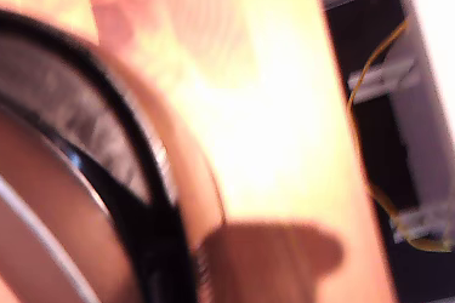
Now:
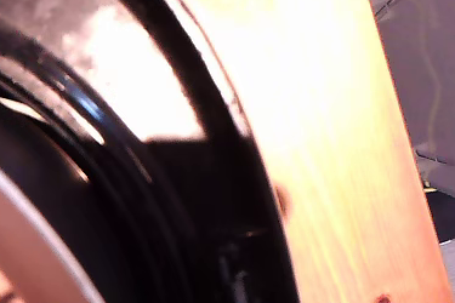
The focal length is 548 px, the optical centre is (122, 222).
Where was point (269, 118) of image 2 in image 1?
[250, 169]
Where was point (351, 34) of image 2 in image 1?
[321, 106]
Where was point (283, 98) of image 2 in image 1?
[262, 154]
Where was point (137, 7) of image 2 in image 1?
[104, 95]
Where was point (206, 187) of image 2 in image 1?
[140, 213]
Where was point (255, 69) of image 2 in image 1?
[240, 129]
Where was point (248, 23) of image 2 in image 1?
[236, 92]
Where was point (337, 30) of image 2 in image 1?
[310, 102]
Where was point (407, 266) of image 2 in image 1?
out of view
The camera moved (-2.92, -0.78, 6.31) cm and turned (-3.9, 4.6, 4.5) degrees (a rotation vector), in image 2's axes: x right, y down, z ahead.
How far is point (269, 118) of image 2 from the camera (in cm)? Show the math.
Match in image 1: (250, 169)
Lens distortion: small
Without the rotation = (250, 169) rotated by (3.9, -4.6, -4.5) degrees = (199, 124)
Disparity in x = 199 - 269 = -70 px
Pixels from centre = 199 - 122 = 77 px
Depth = (focal length * move right - pixels from centre * move ahead) / disparity = (548 * (-2.92) - 77 * 6.31) / (-70) = (-1600.16 - 485.87) / (-70) = -2086.03 / (-70) = 29.8 cm
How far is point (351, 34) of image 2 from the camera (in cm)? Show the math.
Match in image 1: (321, 106)
Lens distortion: small
Without the rotation = (321, 106) rotated by (3.9, -4.6, -4.5) degrees = (265, 56)
Disparity in x = 265 - 351 = -86 px
Pixels from centre = 265 - 122 = 143 px
Depth = (focal length * move right - pixels from centre * move ahead) / disparity = (548 * (-2.92) - 143 * 6.31) / (-86) = (-1600.16 - 902.33) / (-86) = -2502.49 / (-86) = 29.1 cm
